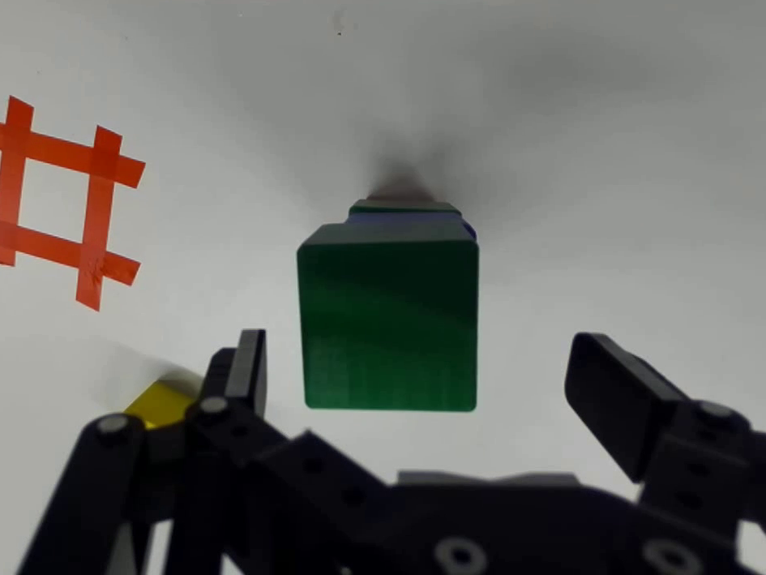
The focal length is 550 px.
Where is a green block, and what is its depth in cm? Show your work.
Position in the image: (384, 273)
Edges: (301, 315), (477, 315)
Apparent size = 477 − 301 = 176 px
Real size ≈ 4.8 cm
Distance from the camera = focal length × real size ÷ apparent size = 550 × 4.8 ÷ 176 = 15.0 cm
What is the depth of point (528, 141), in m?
0.326
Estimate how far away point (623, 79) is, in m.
0.311
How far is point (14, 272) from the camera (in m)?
0.397
